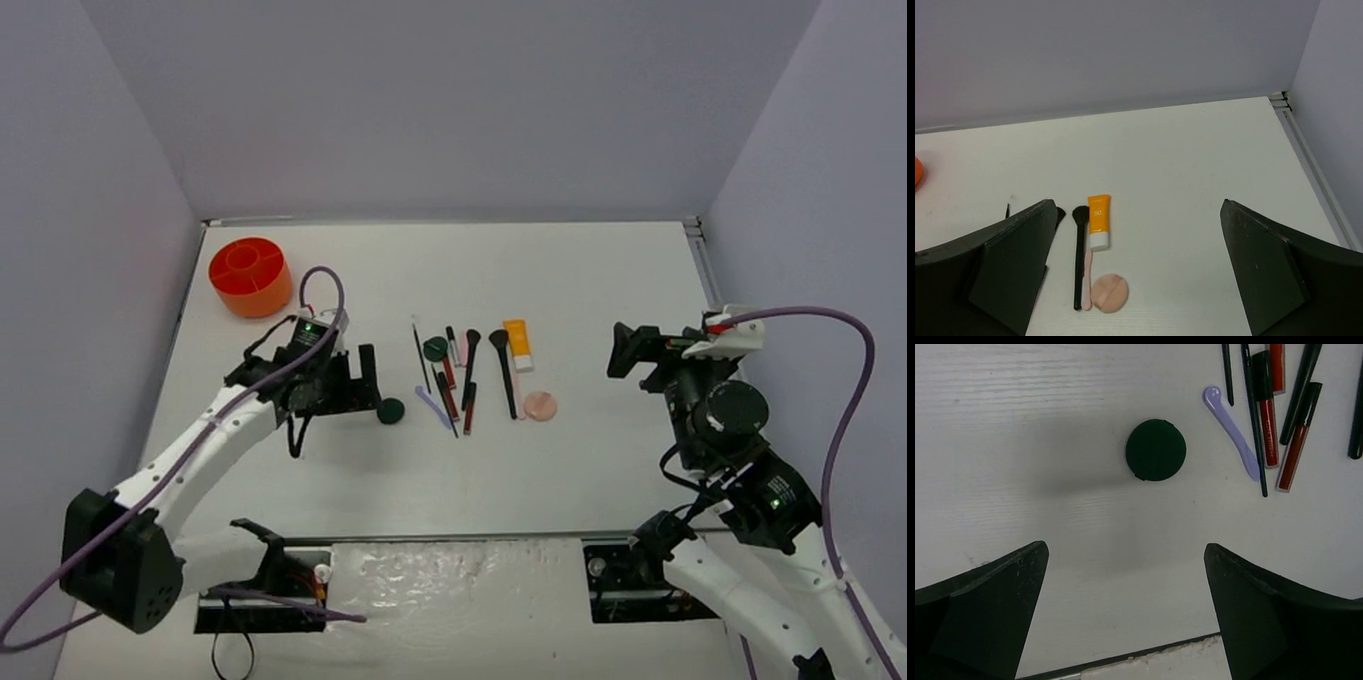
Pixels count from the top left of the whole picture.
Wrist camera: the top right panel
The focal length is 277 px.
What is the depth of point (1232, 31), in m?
0.597
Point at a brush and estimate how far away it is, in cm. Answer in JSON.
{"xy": [1080, 252], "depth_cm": 48.6}
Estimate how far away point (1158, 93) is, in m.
0.727
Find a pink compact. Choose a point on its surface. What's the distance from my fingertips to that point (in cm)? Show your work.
Where the fingertips would meet: at (1136, 205), depth ≈ 14.9 cm
Pink compact: at (1109, 293), depth ≈ 43.4 cm
Ahead = object depth - fingertip depth = 43.4 - 14.9 = 28.5 cm
Right of the fingertips ≈ -4.2 cm
Down from the fingertips ≈ 17.9 cm
Total distance = √(ahead² + right² + down²) = √(28.5² + (-4.2)² + 17.9²) = 33.9 cm
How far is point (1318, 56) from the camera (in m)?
0.568
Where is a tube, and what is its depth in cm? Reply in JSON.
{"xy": [1099, 221], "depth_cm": 51.2}
